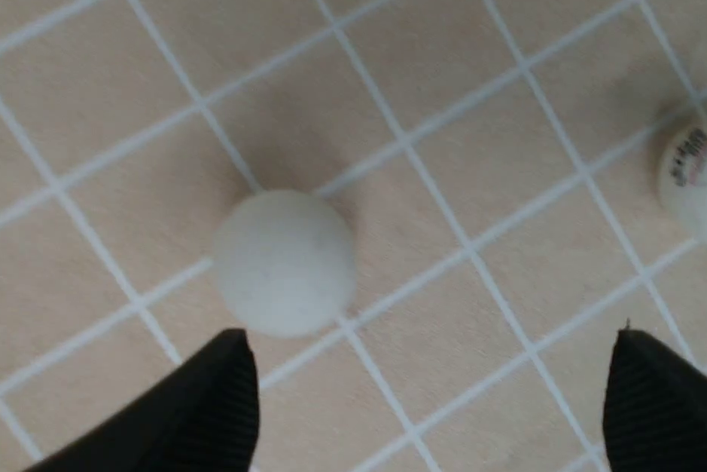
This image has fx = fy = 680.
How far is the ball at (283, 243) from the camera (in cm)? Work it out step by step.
Physical span ≈ 3.9 cm
Edge pixels: (283, 189), (283, 337)
Span in pixels = 337 − 189 = 148 px
Distance = focal length × physical span / span in pixels = 680 × 3.9 / 148 = 17.9 cm
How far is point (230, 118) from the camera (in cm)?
20.4
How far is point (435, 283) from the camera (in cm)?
21.8
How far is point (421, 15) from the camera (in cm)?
21.5
